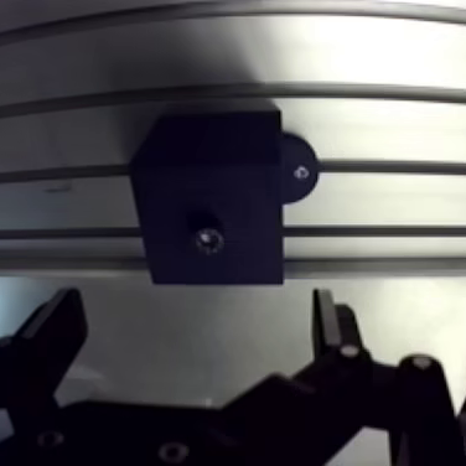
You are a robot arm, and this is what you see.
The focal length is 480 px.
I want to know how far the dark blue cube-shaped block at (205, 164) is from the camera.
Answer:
The depth is 22.2cm.
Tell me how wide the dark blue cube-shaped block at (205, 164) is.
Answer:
7.2cm, roughly.
